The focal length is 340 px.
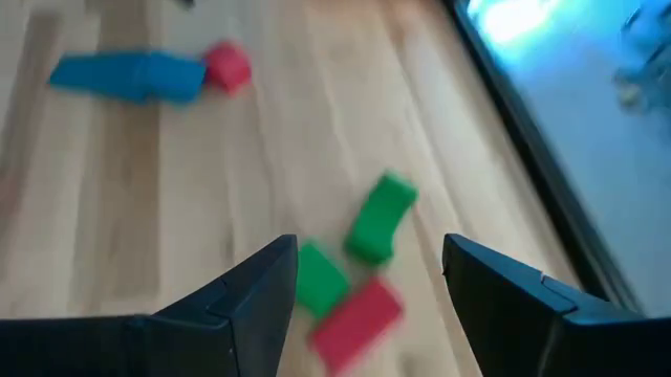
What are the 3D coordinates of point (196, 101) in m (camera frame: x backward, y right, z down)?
(-0.260, -0.112, -0.069)

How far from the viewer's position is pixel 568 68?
7.327 feet

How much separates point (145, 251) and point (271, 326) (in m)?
0.158

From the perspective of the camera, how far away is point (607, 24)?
8.971 feet

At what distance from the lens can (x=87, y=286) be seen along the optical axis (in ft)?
0.607

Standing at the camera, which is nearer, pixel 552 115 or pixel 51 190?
pixel 51 190

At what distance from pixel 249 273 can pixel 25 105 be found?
24.5cm

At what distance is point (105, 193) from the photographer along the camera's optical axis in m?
0.210

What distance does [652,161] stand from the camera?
2.010 meters

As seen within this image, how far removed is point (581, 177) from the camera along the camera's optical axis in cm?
174.4

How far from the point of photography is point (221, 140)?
0.823 feet

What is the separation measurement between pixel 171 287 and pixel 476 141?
0.944 ft

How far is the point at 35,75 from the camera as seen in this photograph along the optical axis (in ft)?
0.759

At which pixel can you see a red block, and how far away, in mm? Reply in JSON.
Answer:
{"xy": [356, 313], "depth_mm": 206}

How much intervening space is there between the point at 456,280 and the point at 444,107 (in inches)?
11.00

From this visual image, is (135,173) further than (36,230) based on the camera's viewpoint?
Yes

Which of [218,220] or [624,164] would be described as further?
[624,164]

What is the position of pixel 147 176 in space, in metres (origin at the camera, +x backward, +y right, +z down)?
(-0.223, -0.128, -0.009)
